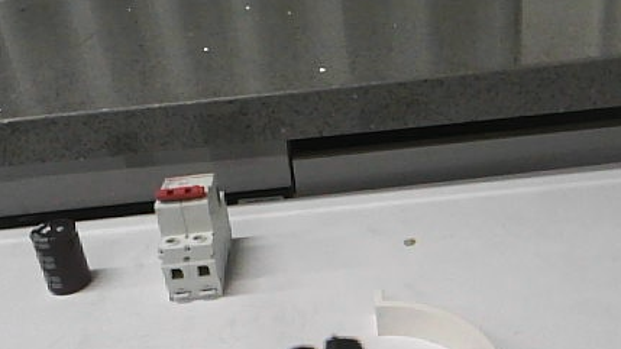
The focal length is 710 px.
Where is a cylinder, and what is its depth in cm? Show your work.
Pixel: (57, 242)
Edges: (49, 221), (73, 291)
Span in pixels = sqrt((73 - 49)^2 + (291 - 221)^2) = 74 px
Real span ≈ 5.1 cm
Depth = focal length * real span / span in pixels = 710 * 5.1 / 74 = 48.9 cm
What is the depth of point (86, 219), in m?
0.606
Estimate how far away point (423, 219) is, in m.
0.544
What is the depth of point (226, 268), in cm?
51.0
